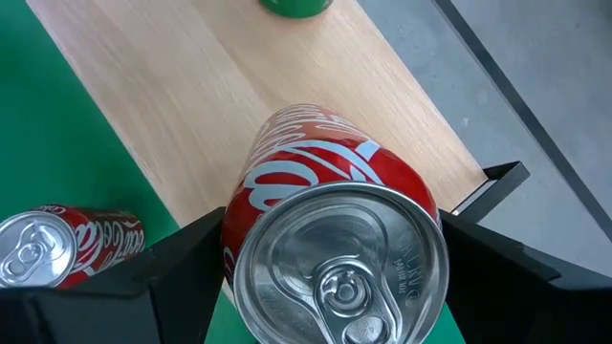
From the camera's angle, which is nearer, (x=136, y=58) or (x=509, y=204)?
(x=136, y=58)

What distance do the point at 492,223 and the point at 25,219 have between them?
1.478 meters

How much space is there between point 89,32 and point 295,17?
13.9 centimetres

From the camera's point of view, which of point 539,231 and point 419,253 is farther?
point 539,231

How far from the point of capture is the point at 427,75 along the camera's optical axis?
4.463ft

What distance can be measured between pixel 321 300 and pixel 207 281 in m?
0.032

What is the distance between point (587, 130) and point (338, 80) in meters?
1.783

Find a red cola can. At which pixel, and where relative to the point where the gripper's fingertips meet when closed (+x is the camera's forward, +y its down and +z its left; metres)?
[335,239], offset (-0.037, -0.002, 0.003)

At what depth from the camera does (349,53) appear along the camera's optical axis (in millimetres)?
228

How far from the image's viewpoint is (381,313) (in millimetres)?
73

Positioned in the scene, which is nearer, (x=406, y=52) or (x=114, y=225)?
(x=114, y=225)

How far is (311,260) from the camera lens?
72 mm

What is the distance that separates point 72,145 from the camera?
326 millimetres

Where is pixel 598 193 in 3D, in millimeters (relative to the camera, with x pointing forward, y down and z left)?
(1390, 114, -1331)

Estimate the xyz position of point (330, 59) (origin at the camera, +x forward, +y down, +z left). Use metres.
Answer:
(0.225, -0.079, -0.019)

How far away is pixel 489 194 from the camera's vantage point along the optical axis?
0.632 feet

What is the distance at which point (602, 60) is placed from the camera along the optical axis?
1515 millimetres

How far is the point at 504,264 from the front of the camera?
0.068 meters
